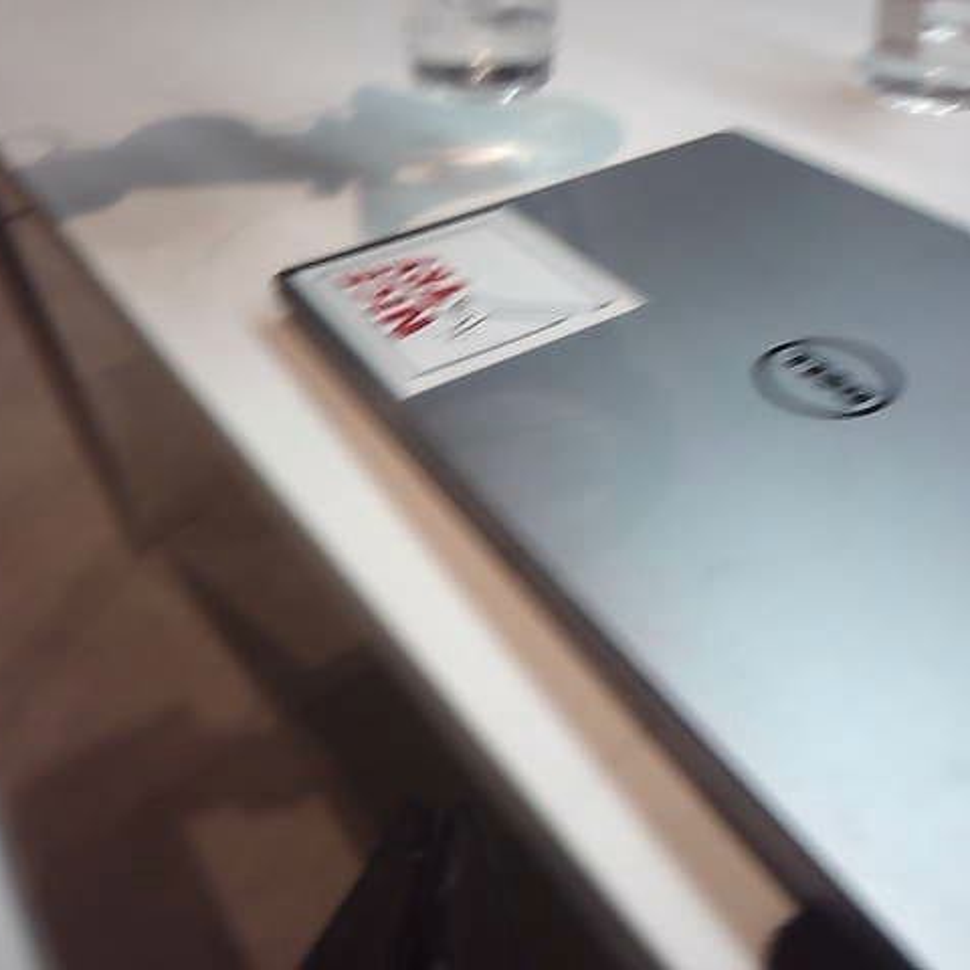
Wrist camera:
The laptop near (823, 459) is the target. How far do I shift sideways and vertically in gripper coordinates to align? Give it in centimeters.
right 8.4 / down 4.2

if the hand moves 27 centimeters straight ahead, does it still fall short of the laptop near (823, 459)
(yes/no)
No.

